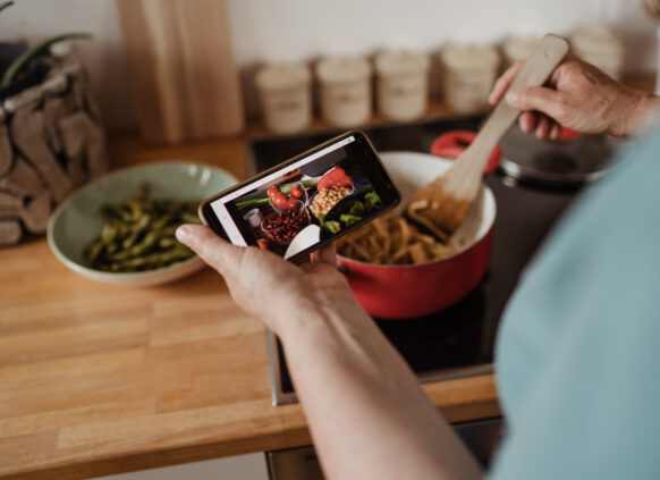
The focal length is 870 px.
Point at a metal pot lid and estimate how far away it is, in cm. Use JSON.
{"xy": [556, 158], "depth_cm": 110.5}
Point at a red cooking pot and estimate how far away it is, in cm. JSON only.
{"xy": [430, 275], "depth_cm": 85.8}
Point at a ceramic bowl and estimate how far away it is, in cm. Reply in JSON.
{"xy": [119, 188], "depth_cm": 105.7}
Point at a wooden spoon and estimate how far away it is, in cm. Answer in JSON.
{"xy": [472, 161], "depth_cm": 95.5}
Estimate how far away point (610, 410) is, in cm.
53.5
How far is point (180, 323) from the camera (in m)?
0.920
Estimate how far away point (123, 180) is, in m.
1.058
